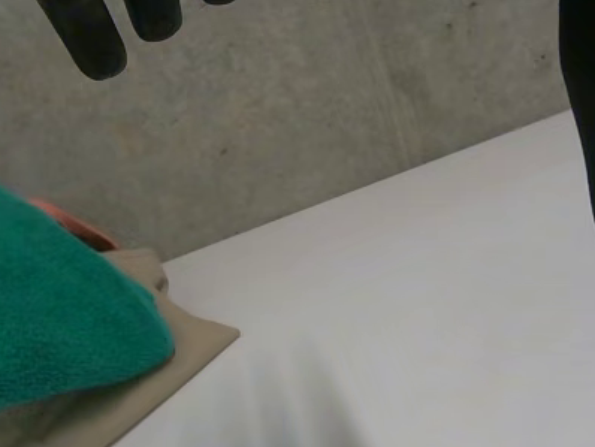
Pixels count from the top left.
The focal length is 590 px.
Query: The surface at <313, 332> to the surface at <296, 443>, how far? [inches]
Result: Around 4.5 inches, point to point.
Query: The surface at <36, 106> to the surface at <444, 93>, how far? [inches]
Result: Around 18.7 inches, point to point.
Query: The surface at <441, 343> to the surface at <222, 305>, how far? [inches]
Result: Around 8.9 inches, point to point.
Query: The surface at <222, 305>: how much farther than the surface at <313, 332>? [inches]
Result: 3.9 inches farther.
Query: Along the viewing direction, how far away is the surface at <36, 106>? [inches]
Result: Its depth is about 25.5 inches.
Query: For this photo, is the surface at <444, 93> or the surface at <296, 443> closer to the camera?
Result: The surface at <296, 443> is nearer.
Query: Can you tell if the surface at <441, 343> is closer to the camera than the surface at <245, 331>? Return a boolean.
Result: True
